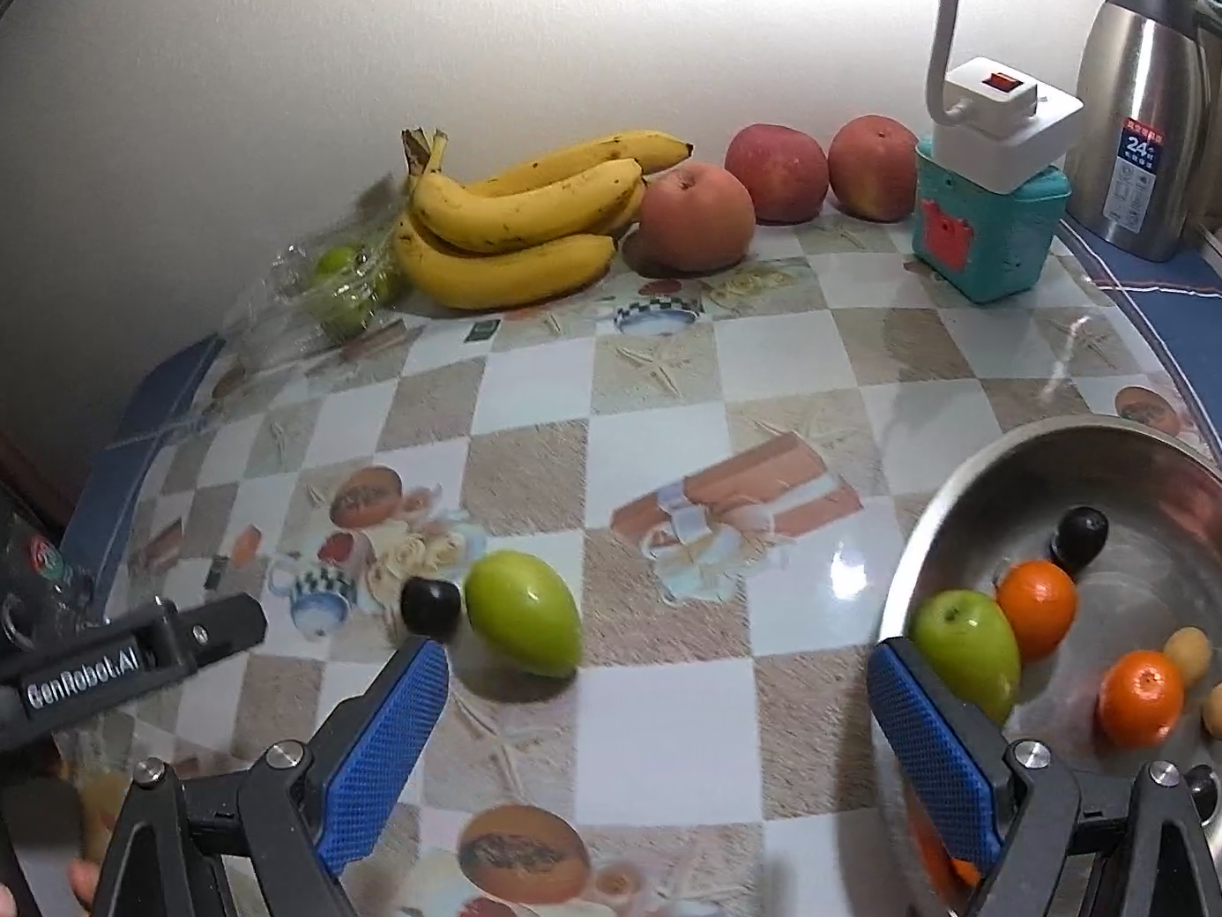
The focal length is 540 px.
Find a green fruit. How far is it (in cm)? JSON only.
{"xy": [521, 607], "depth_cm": 18.6}
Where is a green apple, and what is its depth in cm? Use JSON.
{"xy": [962, 631], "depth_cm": 14.3}
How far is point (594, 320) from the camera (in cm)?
31.3
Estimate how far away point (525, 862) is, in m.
0.163
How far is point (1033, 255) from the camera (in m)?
0.246
